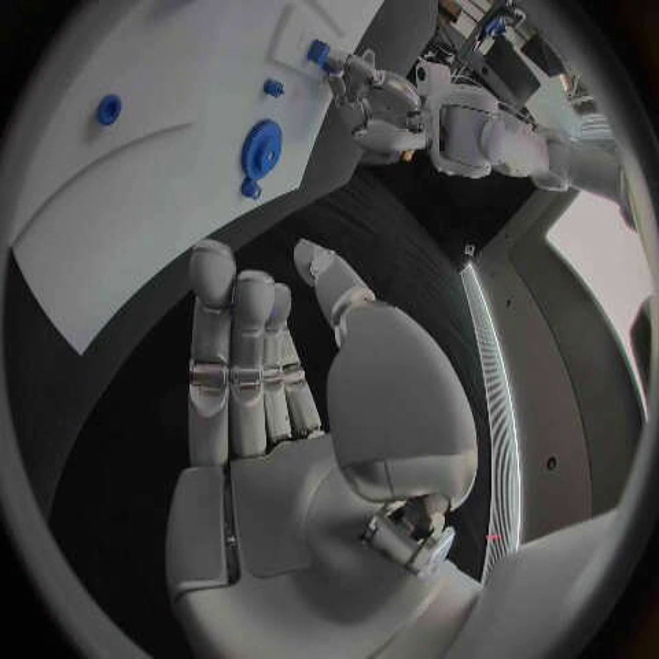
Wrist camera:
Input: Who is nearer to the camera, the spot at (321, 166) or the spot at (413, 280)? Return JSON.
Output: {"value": "spot at (321, 166)"}
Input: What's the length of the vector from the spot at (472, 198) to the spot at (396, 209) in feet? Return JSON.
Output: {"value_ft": 3.8}
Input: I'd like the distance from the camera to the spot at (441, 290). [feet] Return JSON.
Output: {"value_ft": 5.4}
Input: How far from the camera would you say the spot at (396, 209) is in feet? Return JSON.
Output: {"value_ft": 6.6}
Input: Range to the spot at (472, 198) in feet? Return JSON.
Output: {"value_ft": 5.8}
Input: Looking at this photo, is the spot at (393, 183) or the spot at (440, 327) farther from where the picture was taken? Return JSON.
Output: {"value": "spot at (393, 183)"}
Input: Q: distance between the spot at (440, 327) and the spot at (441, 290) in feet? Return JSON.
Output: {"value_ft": 1.7}
